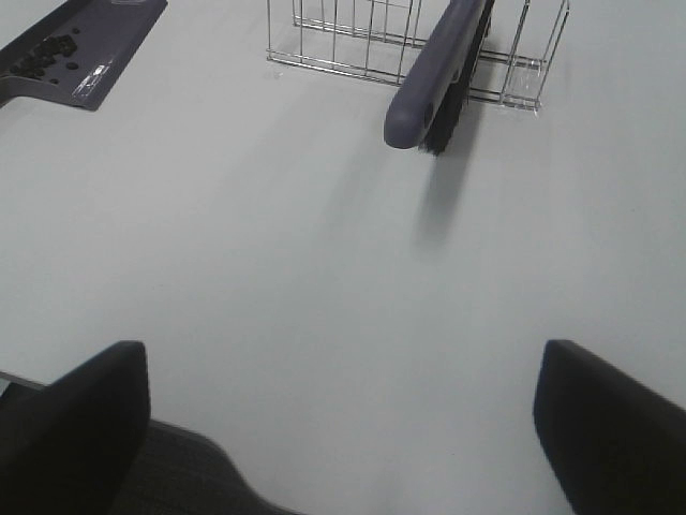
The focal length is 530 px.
**Along the approach direction, how far must the gripper still advance to reach the brush handle?**
The forward offset of the brush handle from the gripper's fingertips along the tool axis is 12.0 in.

**What lateral correction lines the TCP up with the brush handle?**
The sideways correction needed to align the end effector with the brush handle is 3.0 in right.

**Based on the hand-eye camera, up or down to aim at the brush handle?**
Judging by the wrist camera, the tool tip reaches alignment with the brush handle by moving up.

